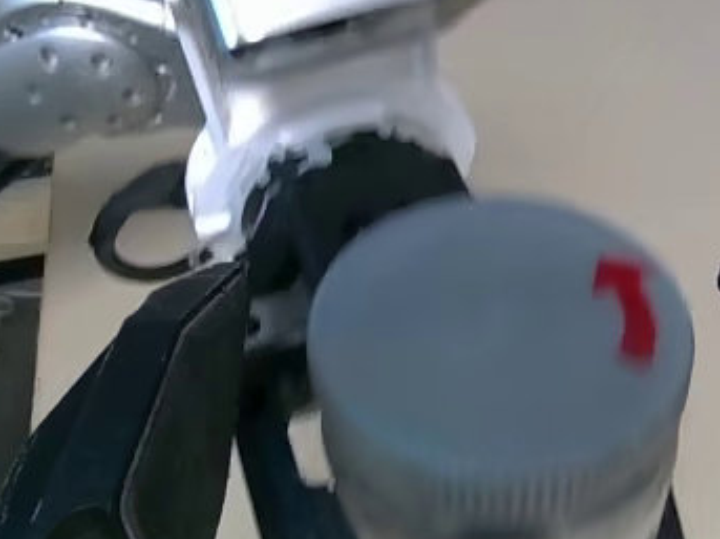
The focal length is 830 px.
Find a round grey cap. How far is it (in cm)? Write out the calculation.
Location: (500, 347)
Endpoints: (309, 367), (689, 367)
Span in the image = 689 − 309 = 380 px
Physical span ≈ 4.8 cm
Distance from the camera = focal length × physical span / span in the image = 830 × 4.8 / 380 = 10.5 cm
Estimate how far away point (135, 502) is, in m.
0.078
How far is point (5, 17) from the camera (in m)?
0.214
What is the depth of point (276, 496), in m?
0.149
